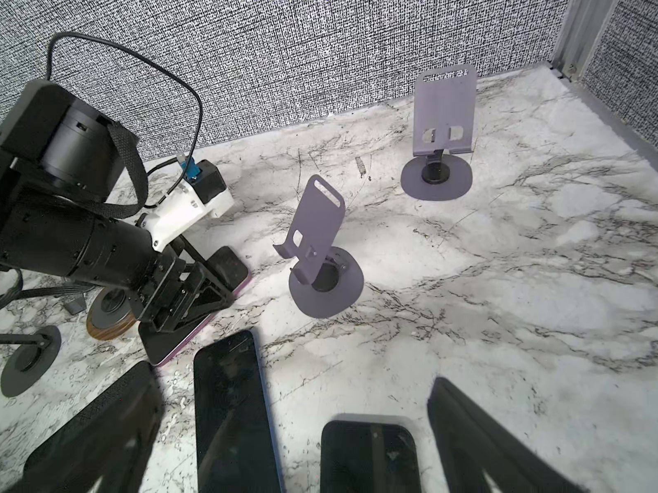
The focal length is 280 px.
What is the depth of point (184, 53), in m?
0.478
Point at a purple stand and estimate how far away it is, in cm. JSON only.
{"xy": [338, 279], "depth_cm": 31.8}
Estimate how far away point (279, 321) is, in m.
0.311
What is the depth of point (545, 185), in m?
0.314
